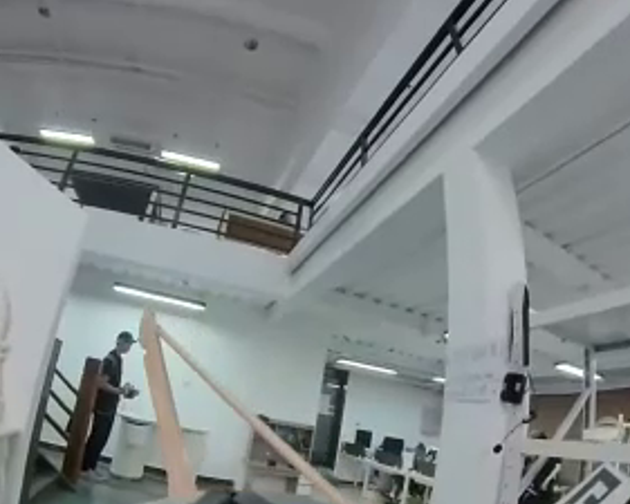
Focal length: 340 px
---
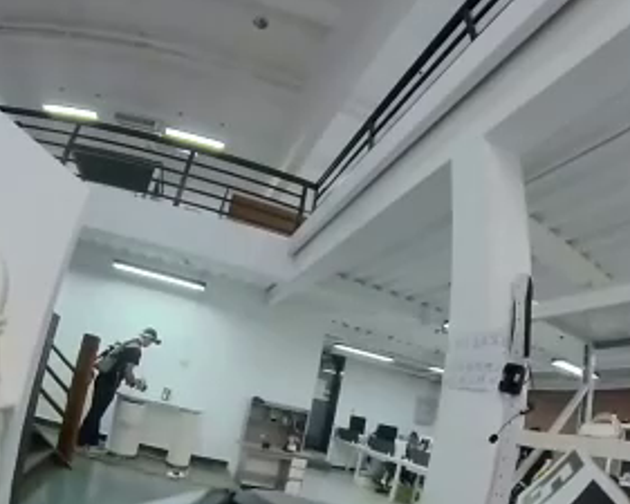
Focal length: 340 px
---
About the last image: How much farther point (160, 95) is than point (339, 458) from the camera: 1.59 m.
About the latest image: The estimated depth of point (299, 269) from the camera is 3.47 m.
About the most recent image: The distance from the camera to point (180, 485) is 2.70 m.
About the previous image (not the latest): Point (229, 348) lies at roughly 4.36 m from the camera.
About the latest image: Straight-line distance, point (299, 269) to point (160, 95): 4.78 m.
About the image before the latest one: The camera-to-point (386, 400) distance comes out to 4.66 m.
